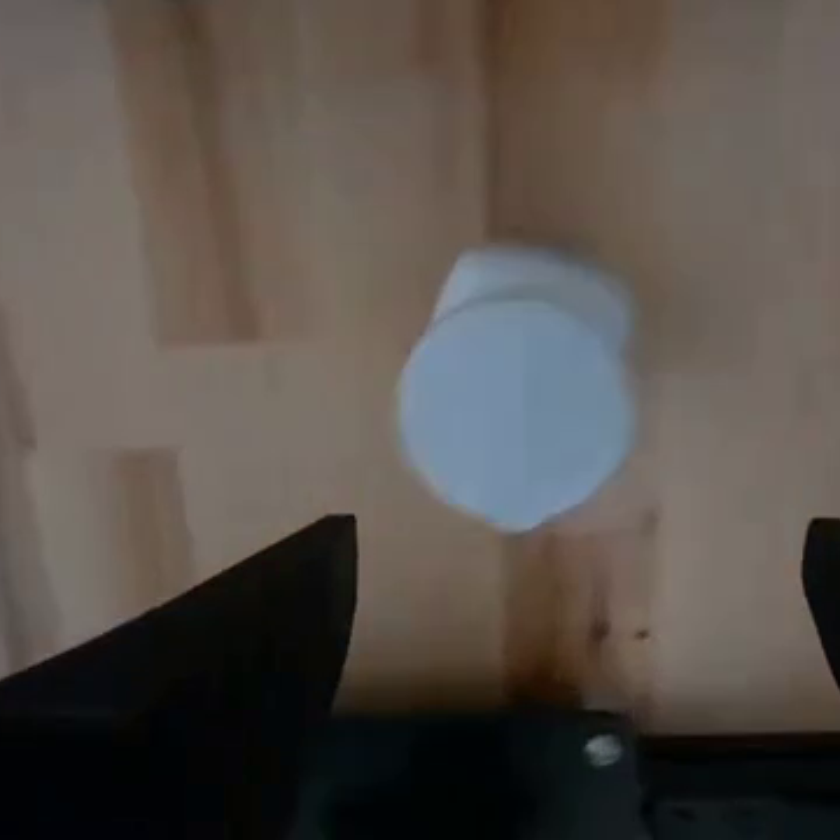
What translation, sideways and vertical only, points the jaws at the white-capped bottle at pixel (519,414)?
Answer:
left 12mm and up 13mm
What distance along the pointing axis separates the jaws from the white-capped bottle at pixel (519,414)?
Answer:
about 26mm
